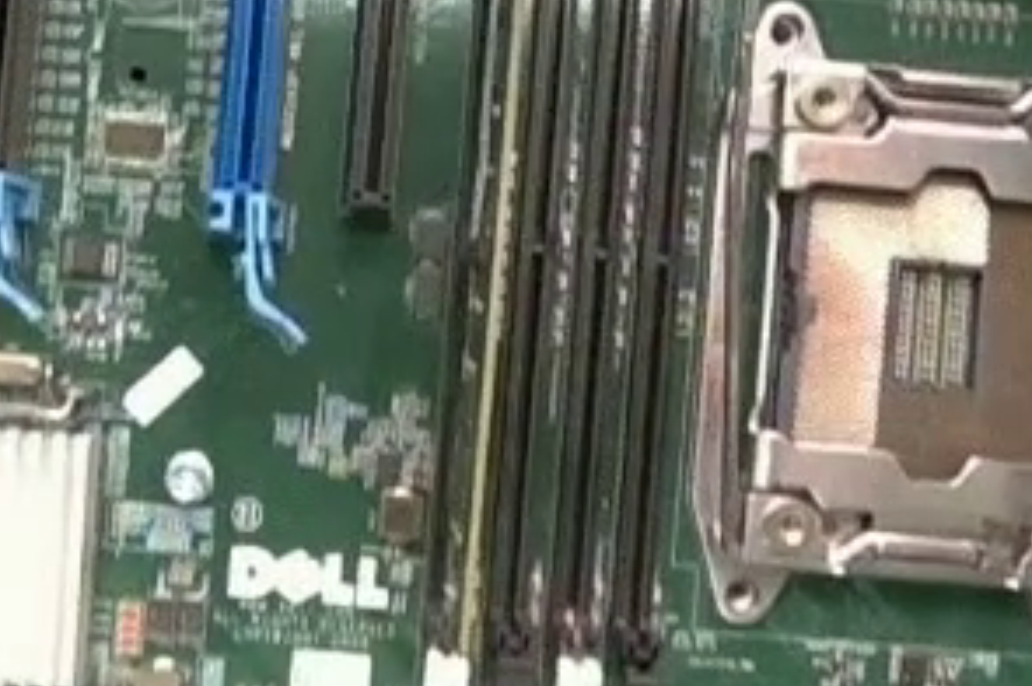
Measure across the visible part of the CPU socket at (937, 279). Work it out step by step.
Actual size ≈ 8.3 cm
Edges: (916, 578), (953, 75)
Size in the image = sqrt((953 - 916)^2 + (578 - 75)^2) = 504 px
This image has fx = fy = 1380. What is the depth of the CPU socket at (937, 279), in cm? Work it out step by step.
Distance = focal length * actual size / size in the image = 1380 * 8.3 / 504 = 22.7 cm
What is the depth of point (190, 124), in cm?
23.0
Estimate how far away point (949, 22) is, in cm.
23.2
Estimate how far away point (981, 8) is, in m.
0.232
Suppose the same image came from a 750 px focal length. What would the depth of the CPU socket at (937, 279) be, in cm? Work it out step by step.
Distance = focal length * actual size / size in the image = 750 * 8.3 / 504 = 12.4 cm
